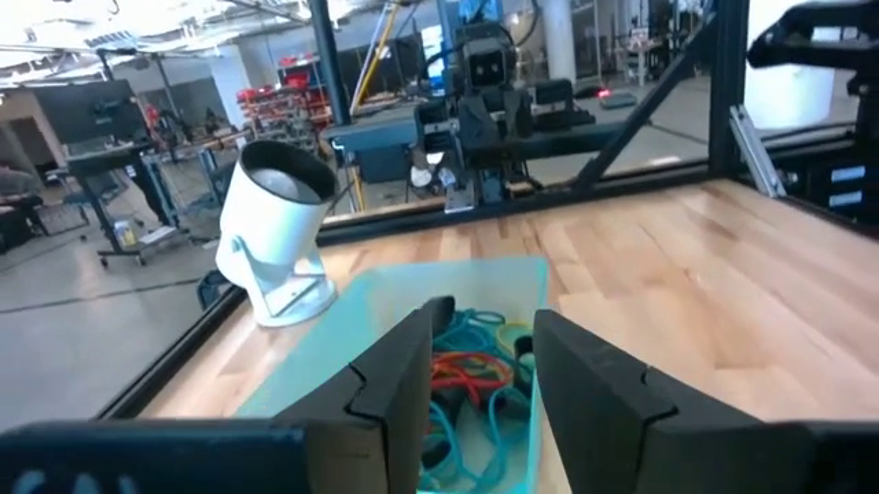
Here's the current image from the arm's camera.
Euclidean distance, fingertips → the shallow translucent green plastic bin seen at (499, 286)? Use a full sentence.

Measured at the fingertips, my distance to the shallow translucent green plastic bin seen at (499, 286) is 12.2 inches.

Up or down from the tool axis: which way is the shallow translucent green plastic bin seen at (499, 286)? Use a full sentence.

In the gripper frame, pointing straight at the shallow translucent green plastic bin seen at (499, 286) requires the gripper to move down.

